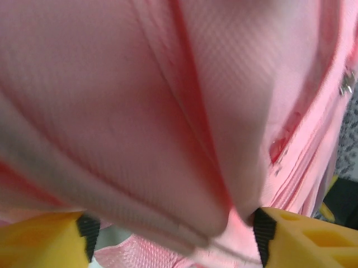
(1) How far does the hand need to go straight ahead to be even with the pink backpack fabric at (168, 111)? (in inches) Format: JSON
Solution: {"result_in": 0.5}
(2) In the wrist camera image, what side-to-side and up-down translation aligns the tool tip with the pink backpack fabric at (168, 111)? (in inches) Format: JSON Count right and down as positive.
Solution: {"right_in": -0.1, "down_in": -1.7}
